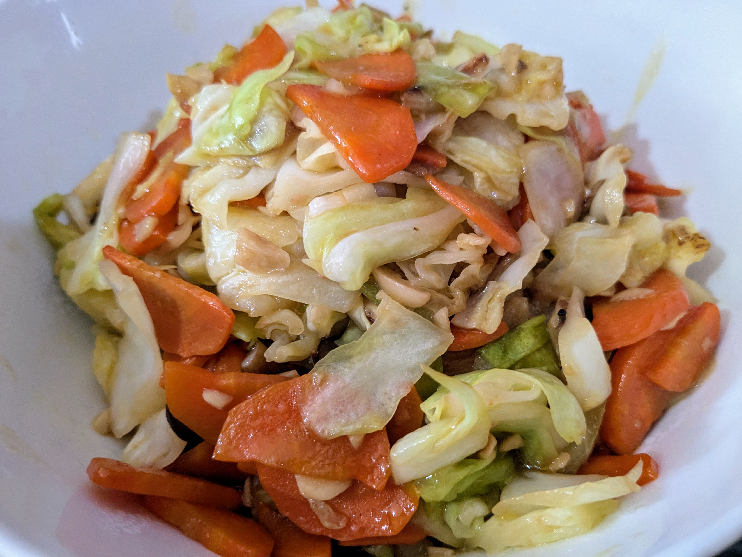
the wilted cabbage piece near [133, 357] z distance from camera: 193 mm
